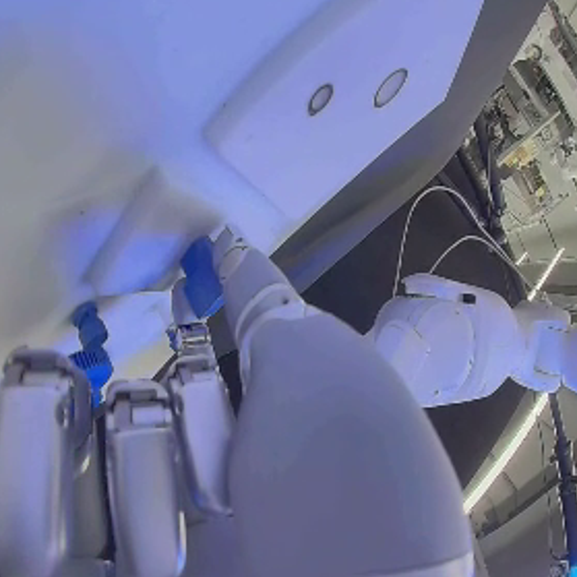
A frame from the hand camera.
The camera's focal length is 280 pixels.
**Question:** From where the camera stands, is the spot at <284, 83> or the spot at <274, 160> closer?
**Answer:** the spot at <284, 83>

**Question:** Let me know the depth of the spot at <180, 158>.
**Answer:** ~93 mm

**Question:** distance from the spot at <137, 247> to the spot at <284, 137>?
**Answer:** ~70 mm

**Question:** Give me the range from the camera to the spot at <267, 137>.
**Answer:** ~107 mm

**Question:** Distance of the spot at <284, 137> from camera < 70 mm?
**Answer:** no

**Question:** Using depth, how far is the spot at <267, 137> from the spot at <32, 296>?
**Answer:** ~105 mm

**Question:** Is the camera more than 200 mm away from the spot at <137, 247>?
**Answer:** no

**Question:** Please report the distance between the lens and the spot at <32, 296>.
**Answer:** ~78 mm

